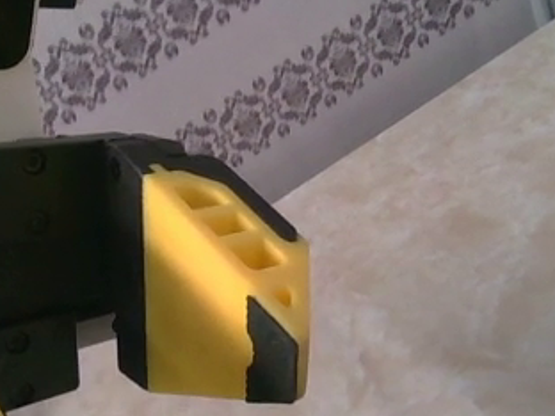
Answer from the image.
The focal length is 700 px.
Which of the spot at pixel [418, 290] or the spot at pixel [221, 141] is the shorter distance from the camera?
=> spot at pixel [418, 290]
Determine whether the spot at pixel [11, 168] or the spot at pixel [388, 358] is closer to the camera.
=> spot at pixel [11, 168]
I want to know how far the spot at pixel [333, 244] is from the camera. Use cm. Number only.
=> 61.1
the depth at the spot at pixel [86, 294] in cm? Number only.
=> 18.6
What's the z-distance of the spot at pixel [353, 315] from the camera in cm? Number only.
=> 51.7
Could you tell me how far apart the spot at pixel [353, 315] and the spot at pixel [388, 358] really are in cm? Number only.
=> 6.0
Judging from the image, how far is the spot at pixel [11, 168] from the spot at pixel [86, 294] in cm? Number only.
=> 4.2
